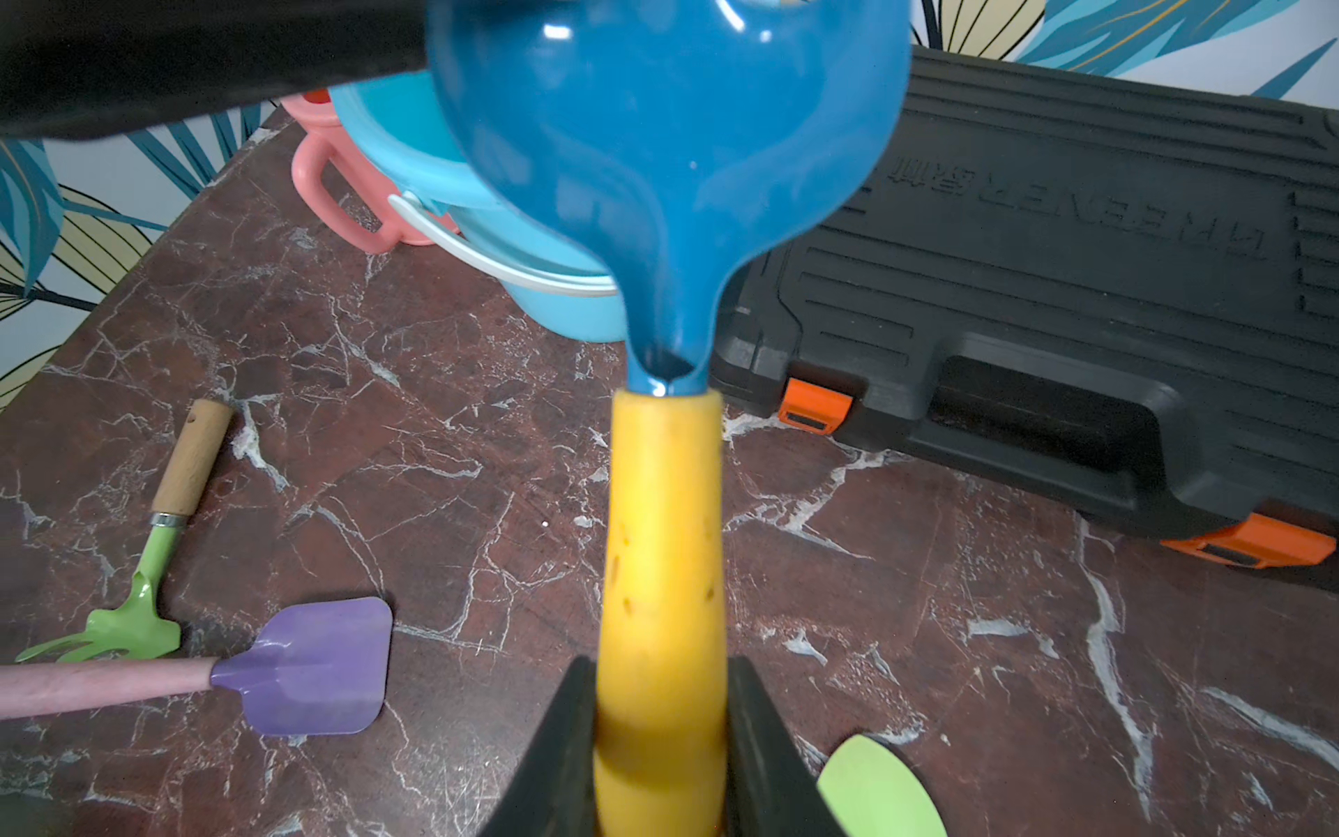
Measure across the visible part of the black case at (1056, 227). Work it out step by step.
Actual span ~ 26.7 cm
Endpoints: (1019, 485), (1079, 74)
Apparent span = sqrt((1079 - 1019)**2 + (485 - 74)**2) = 415 px
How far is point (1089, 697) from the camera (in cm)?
26.4
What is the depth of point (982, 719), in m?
0.265
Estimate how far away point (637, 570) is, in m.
0.067
